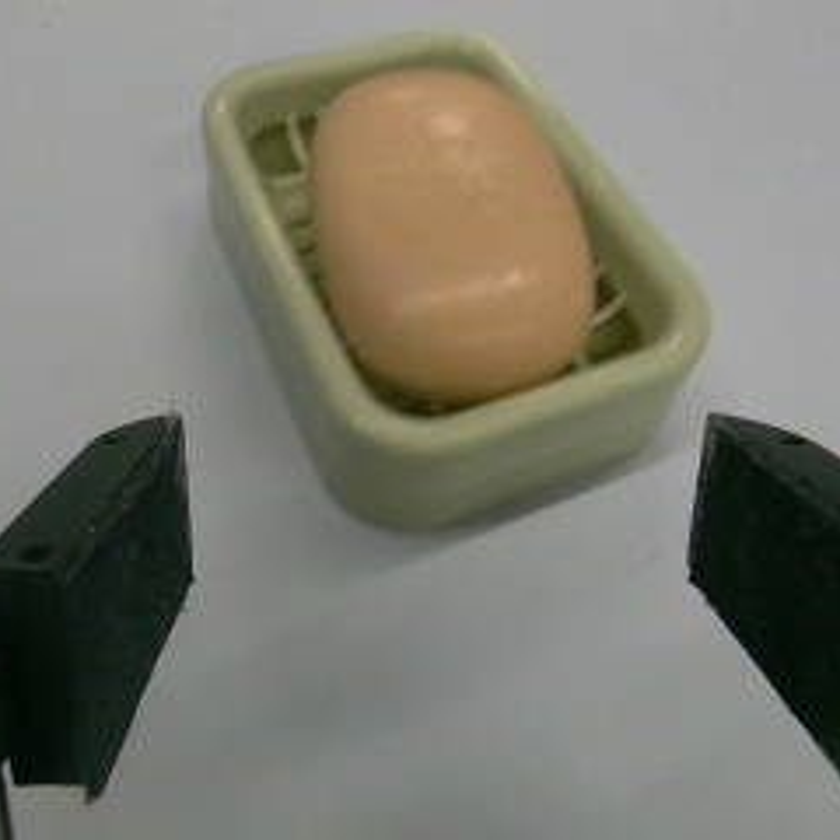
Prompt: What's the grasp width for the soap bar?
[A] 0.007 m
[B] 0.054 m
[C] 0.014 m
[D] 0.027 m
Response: B

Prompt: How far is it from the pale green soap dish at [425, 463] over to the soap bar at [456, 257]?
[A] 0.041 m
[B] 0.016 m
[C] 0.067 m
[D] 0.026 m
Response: A

